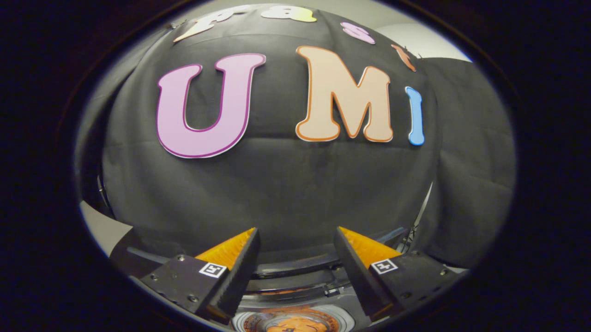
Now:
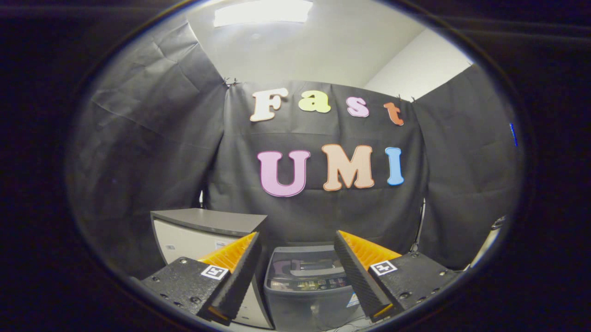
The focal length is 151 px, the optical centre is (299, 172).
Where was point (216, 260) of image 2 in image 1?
on the gripper
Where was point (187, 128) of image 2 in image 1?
out of view
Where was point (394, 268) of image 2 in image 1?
on the gripper
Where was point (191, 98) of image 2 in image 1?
out of view
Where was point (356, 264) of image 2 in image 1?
on the gripper
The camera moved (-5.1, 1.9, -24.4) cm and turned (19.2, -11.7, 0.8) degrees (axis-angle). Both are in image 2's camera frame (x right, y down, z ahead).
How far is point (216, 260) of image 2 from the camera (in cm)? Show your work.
Same point in image 1: it moves with the camera, so can't triangulate
Estimated depth ≈ 7.7 cm
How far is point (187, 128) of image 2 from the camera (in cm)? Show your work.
Same point in image 1: out of view, so can't triangulate
Estimated depth ≈ 56.1 cm
